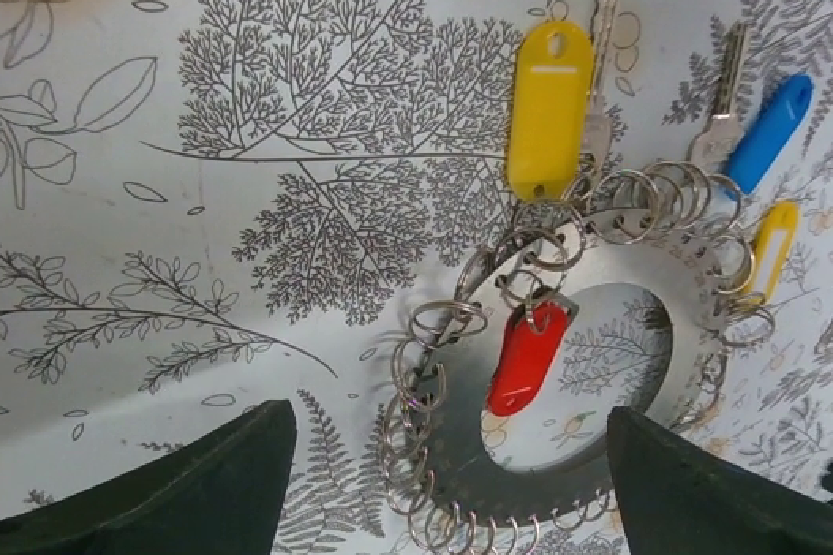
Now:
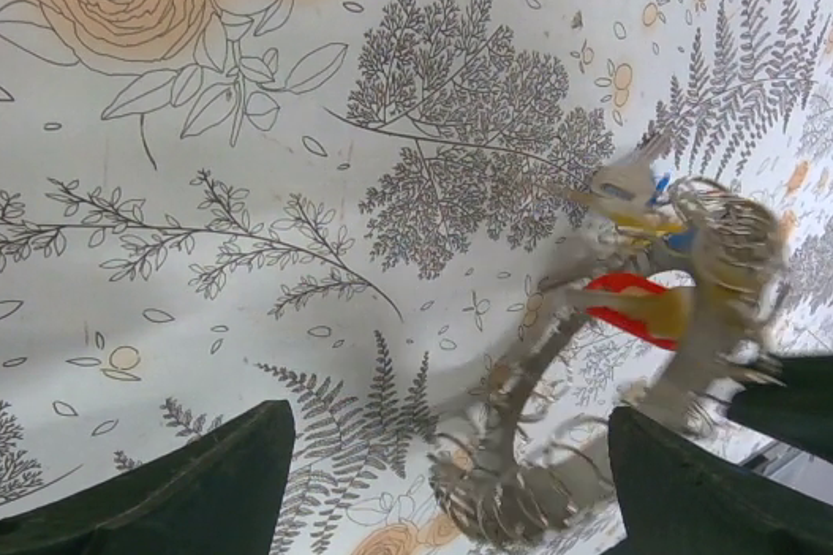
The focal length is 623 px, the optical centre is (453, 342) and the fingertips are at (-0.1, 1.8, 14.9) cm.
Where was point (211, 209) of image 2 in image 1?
[16, 286]
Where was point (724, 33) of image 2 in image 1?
out of view
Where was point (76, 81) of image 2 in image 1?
out of view
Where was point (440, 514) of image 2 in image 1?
out of view
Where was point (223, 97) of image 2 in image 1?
out of view
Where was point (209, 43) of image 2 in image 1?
out of view
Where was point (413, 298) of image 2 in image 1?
[344, 347]
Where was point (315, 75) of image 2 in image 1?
[117, 104]
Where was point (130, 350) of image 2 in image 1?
out of view
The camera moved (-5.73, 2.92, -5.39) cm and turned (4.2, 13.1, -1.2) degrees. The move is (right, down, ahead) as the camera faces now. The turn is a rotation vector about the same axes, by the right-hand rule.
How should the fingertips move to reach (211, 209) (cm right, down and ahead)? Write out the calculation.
Same point in image 1: (16, 286)
Lens distortion: small
Corrected for the turn = (16, 286) rotated by (-4.2, -13.1, 1.2) degrees = (-238, 312)
Shift in x = -238 - 211 = -449 px
Pixels from centre = -238 - 453 = -691 px
Depth = (focal length * move right - pixels from centre * move ahead) / shift = (623 * (-5.73) - (-691) * (-5.39)) / (-449) = (-3569.79 - 3724.49) / (-449) = -7294.28 / (-449) = 16.2 cm
Right of the camera = (x - centre x) * depth / focal length = (211 - 453) * 16.2 / 623 = -6.3 cm
Down from the camera = (y - centre y) * depth / focal length = (209 - 342) * 16.2 / 623 = -3.5 cm
Offset = (right, down, depth) - fingertips = (-6.3, -3.5, 16.2) - (-0.1, 1.8, 14.9) = (-6.2, -5.3, 1.3) cm
Would closing now pinch that exact spot? no
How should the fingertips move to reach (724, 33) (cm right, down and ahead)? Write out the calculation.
Same point in image 1: out of view, so can't triangulate
Depth ~ 27.1 cm
Right of the camera ~ 12.0 cm
Down from the camera ~ -13.6 cm
Offset = (right, down, depth) - fingertips = (12.0, -13.6, 27.1) - (-0.1, 1.8, 14.9) = (12.1, -15.4, 12.2) cm
Would closing now pinch that exact spot? no
